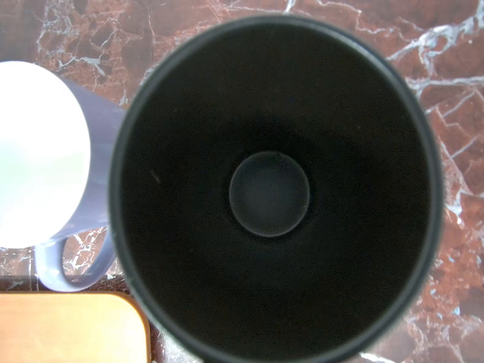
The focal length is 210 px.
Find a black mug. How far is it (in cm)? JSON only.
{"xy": [276, 192], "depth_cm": 15.1}
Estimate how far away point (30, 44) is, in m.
0.209
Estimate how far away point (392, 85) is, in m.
0.058
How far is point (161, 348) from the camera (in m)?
0.195
